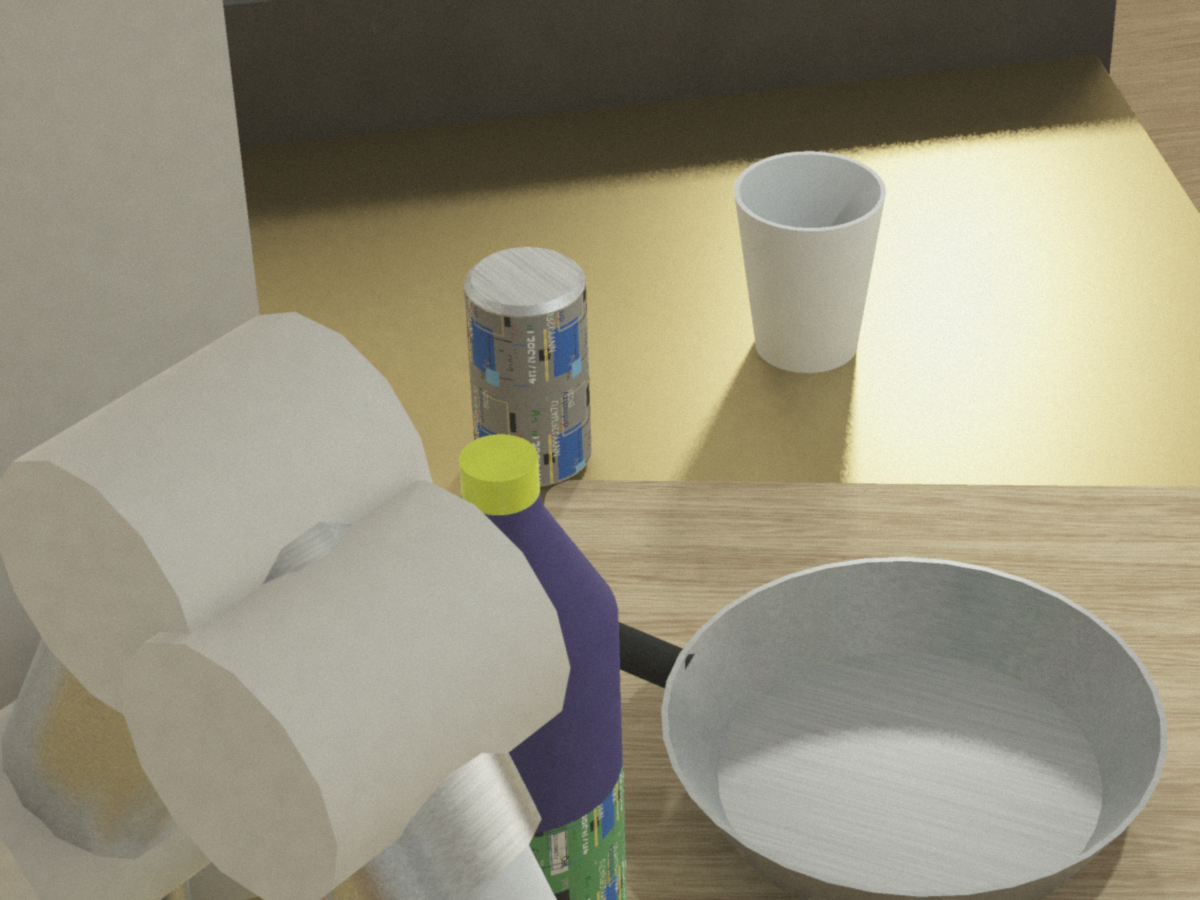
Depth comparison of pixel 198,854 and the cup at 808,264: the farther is the cup at 808,264.
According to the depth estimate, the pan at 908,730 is 1.39 metres from the camera.
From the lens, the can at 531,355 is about 1.50 metres away.
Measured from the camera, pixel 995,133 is 1.86 metres away.
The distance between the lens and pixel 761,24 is 1.89 metres.
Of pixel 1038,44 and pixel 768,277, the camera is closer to pixel 768,277.
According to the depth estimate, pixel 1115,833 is 1.27 metres from the camera.
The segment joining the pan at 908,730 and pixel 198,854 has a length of 0.40 metres.
